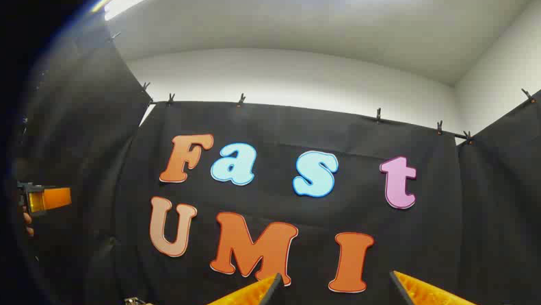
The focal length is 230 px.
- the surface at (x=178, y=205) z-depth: 41.8 in
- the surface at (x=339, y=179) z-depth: 38.8 in
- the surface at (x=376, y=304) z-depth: 25.1 in
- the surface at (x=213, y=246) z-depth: 36.1 in
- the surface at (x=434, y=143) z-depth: 39.0 in
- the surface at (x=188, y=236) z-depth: 37.9 in
